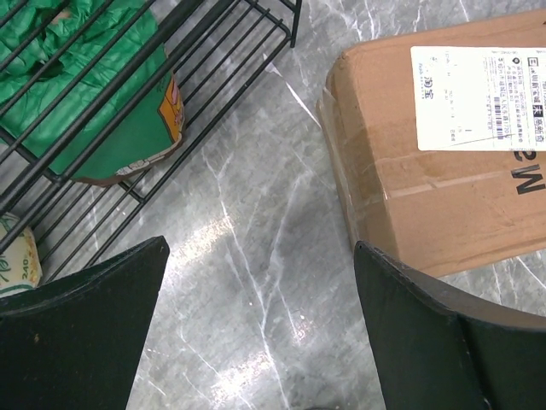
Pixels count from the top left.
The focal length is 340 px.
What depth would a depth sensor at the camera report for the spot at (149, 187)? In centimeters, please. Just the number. 31.4
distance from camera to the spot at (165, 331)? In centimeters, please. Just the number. 30.6
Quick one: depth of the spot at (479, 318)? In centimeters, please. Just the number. 6.6
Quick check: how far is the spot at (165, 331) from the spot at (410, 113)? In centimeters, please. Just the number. 27.4
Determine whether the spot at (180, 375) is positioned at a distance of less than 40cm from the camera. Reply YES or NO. YES
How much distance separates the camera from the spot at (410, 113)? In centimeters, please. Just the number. 22.6
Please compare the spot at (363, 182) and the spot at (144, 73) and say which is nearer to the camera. spot at (144, 73)
